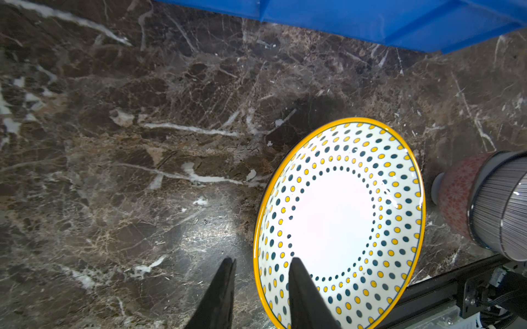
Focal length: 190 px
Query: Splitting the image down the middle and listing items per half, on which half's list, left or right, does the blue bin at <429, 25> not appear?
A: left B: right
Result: A
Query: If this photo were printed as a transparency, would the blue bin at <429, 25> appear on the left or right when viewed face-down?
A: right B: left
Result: B
